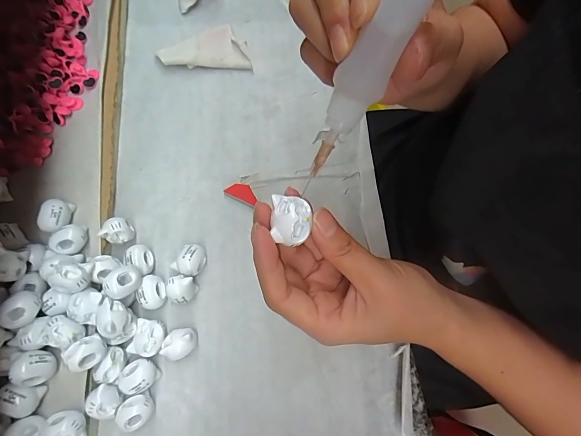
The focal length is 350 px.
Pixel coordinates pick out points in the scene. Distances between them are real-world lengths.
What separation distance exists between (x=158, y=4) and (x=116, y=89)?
12.9cm

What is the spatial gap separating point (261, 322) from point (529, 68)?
255 millimetres

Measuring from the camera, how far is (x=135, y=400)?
24.4 cm

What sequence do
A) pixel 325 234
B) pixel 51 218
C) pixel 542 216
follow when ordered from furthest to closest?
pixel 51 218 > pixel 542 216 > pixel 325 234

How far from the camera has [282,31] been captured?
36.2 cm

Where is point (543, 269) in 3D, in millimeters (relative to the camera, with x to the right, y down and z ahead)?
(153, 31, 210)

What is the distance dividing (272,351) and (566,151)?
233 millimetres

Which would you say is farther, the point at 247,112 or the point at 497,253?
the point at 247,112

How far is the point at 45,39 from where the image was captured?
318 mm

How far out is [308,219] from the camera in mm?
174

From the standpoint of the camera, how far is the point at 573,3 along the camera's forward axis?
0.693ft

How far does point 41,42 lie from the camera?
317mm

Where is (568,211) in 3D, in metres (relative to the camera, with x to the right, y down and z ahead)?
(0.159, -0.004, 0.199)

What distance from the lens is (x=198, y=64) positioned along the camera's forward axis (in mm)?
337

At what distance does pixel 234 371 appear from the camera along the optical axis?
10.28 inches

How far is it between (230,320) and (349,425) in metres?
0.115

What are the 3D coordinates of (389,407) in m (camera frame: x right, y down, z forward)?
(0.073, 0.141, 0.258)

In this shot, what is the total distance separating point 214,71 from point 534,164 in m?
0.280

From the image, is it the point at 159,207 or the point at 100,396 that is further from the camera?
the point at 159,207

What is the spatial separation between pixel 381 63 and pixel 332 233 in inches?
3.27

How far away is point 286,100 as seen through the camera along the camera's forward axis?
331mm

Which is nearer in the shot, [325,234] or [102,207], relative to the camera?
[325,234]

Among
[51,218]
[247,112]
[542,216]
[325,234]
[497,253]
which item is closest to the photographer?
[325,234]
